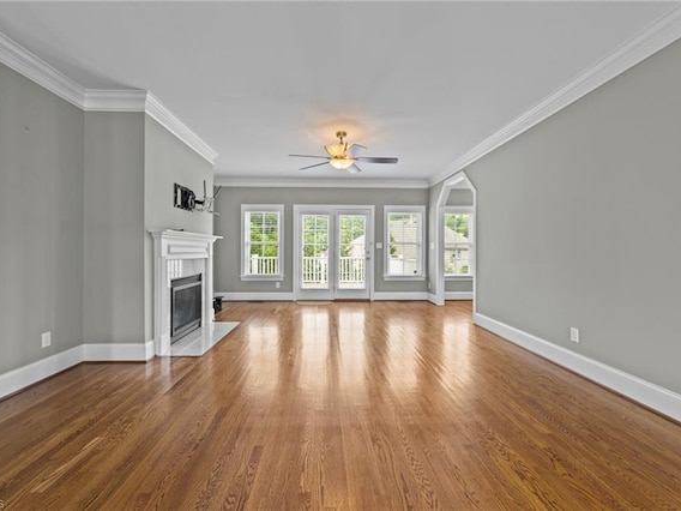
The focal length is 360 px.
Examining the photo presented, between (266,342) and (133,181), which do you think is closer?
(133,181)

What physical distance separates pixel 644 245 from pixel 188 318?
16.2ft

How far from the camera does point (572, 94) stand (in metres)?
3.49

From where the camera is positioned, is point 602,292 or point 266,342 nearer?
point 602,292

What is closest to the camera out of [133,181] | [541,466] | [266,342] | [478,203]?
[541,466]

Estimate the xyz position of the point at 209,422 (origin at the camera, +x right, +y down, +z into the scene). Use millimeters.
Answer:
(-872, 1110, 2396)

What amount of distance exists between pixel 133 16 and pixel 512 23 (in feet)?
8.70

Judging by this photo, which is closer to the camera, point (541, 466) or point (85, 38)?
point (541, 466)

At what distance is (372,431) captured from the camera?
230 centimetres

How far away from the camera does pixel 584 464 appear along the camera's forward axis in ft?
6.40

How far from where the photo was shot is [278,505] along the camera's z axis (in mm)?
1622

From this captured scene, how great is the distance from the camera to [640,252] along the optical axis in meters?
2.79

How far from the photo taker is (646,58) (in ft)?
8.98

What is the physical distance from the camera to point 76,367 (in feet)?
11.6

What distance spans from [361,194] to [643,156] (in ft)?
19.5

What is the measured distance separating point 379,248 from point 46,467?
7.16m

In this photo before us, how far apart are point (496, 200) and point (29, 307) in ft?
17.8

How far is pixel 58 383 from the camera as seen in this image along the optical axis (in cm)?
311

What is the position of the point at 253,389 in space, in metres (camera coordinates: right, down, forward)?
(-0.72, 1.10, 2.98)

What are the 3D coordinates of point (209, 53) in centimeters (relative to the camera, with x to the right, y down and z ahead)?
(-108, -166, 296)

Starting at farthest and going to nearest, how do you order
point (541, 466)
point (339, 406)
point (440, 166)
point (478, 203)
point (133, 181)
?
point (440, 166)
point (478, 203)
point (133, 181)
point (339, 406)
point (541, 466)

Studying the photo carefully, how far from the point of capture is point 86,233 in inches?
146

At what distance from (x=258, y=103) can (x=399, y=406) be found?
11.0ft
